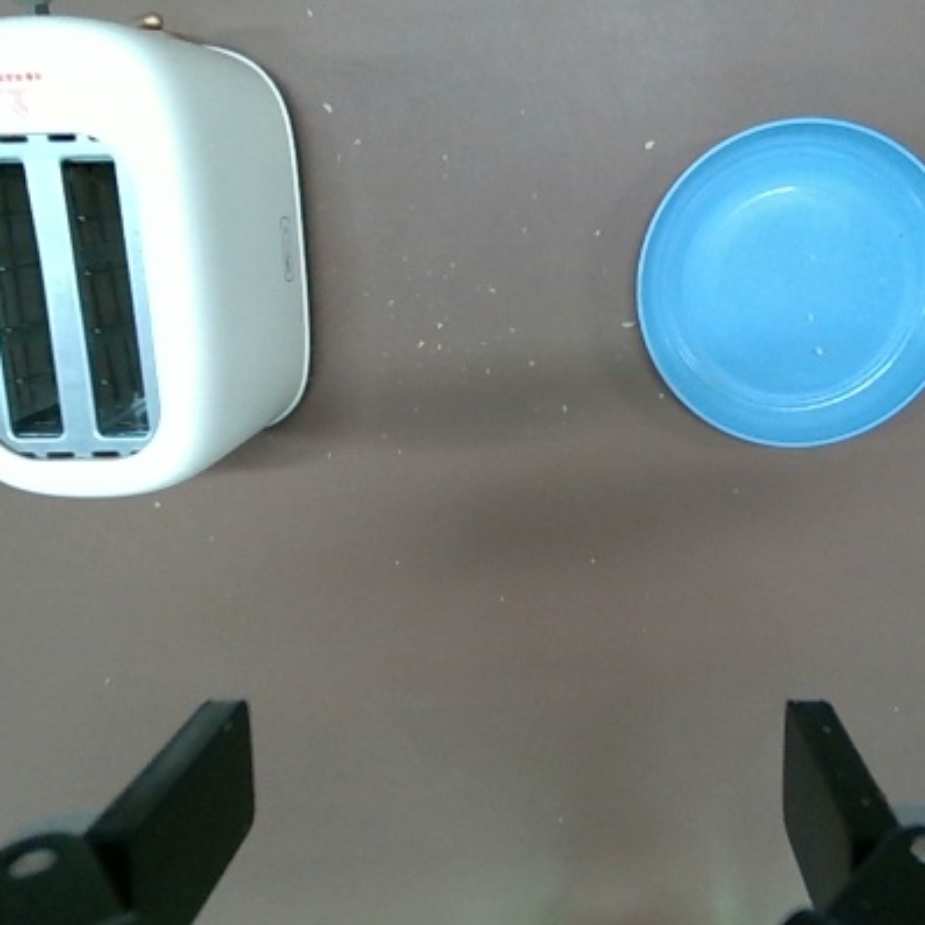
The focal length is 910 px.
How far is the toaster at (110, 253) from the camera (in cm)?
41.3
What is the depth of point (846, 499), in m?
0.596
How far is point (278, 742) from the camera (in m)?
0.644
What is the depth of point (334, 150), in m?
0.554
